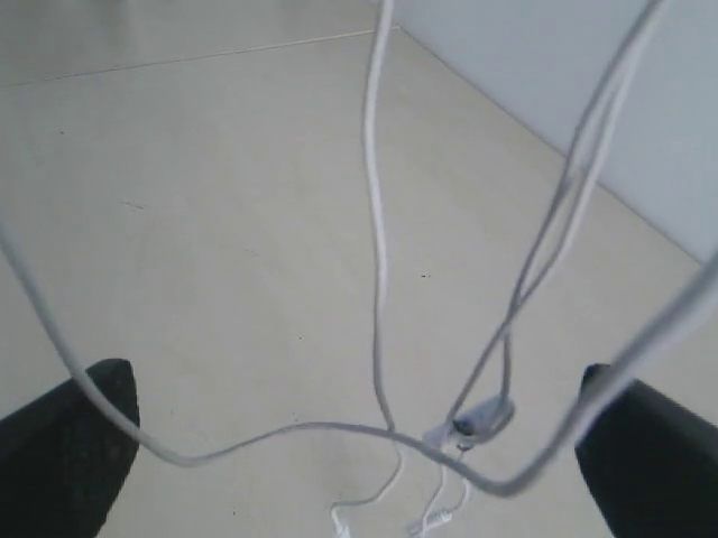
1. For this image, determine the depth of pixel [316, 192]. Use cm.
Maybe 55.2cm.
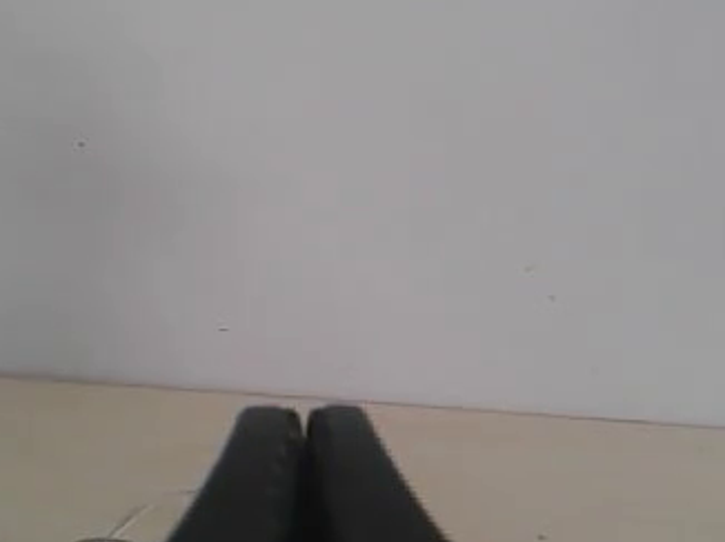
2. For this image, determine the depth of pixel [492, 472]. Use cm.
Maybe 65.7cm.
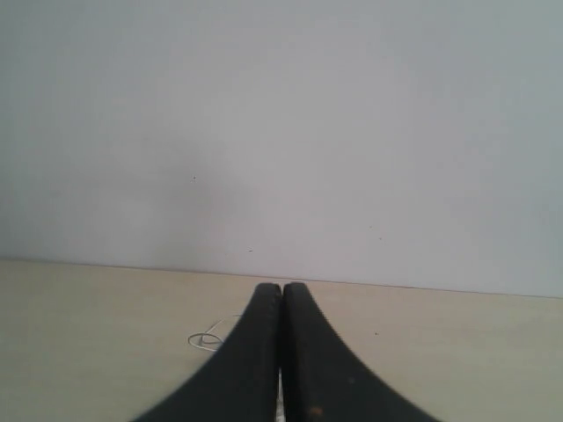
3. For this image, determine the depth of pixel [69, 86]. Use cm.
Maybe 68.2cm.
